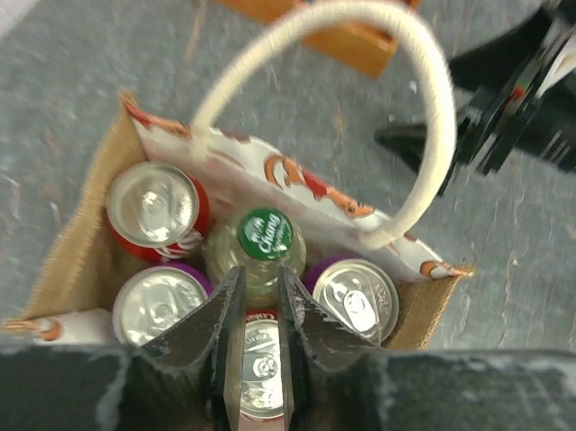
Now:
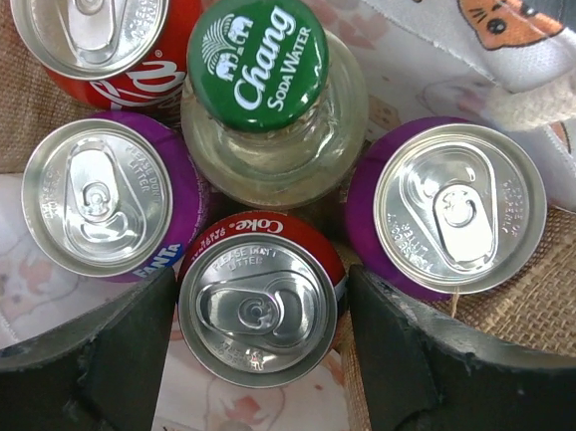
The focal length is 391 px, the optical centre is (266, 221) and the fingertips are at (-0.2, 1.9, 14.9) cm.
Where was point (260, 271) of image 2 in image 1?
[264, 343]
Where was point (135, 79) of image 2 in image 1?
[179, 243]
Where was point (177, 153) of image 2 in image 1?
[206, 281]
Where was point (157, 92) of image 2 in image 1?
[189, 249]
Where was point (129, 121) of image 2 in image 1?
[178, 267]
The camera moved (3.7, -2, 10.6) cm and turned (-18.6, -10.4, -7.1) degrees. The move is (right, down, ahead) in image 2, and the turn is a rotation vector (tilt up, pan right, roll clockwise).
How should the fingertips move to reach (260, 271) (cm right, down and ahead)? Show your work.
Match in image 1: (264, 343)
Lens distortion: small
Without the rotation = (264, 343) rotated by (18.6, 10.4, 7.1) degrees = (328, 216)
Shift in x = 328 − 260 = 68 px
Pixels from centre = 328 − 266 = 62 px
Depth = (focal length × move right − pixels from centre × move ahead) ÷ shift = (391 × 3.7 − 62 × 10.6) ÷ 68 = (1446.7 − 657.2) ÷ 68 = 789.5 ÷ 68 = 11.6 cm
Right of the camera = (x − centre x) × depth ÷ focal length = (260 − 266) × 11.6 ÷ 391 = -0.2 cm
Down from the camera = (y − centre y) × depth ÷ focal length = (271 − 221) × 11.6 ÷ 391 = 1.5 cm
From the fingertips = (right, down, depth) − fingertips = (-0.2, 1.5, 11.6) − (-0.2, 1.9, 14.9) = (0.0, -0.4, -3.3) cm
Would closing now pinch that exact spot? no
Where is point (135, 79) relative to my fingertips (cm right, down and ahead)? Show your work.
Match in image 1: (179, 243)
Lens distortion: small
Without the rotation = (179, 243) rotated by (18.6, 10.4, 7.1) degrees = (256, 108)
Shift in x = 256 − 135 = 121 px
Pixels from centre = 256 − 266 = -10 px
Depth = (focal length × move right − pixels from centre × move ahead) ÷ shift = (391 × 3.7 − (-10) × 10.6) ÷ 121 = (1446.7 − (-106)) ÷ 121 = 1552.7 ÷ 121 = 12.8 cm
Right of the camera = (x − centre x) × depth ÷ focal length = (135 − 266) × 12.8 ÷ 391 = -4.3 cm
Down from the camera = (y − centre y) × depth ÷ focal length = (79 − 221) × 12.8 ÷ 391 = -4.6 cm
From the fingertips = (right, down, depth) − fingertips = (-4.3, -4.6, 12.8) − (-0.2, 1.9, 14.9) = (-4.1, -6.5, -2.1) cm
Would closing now pinch that exact spot? no
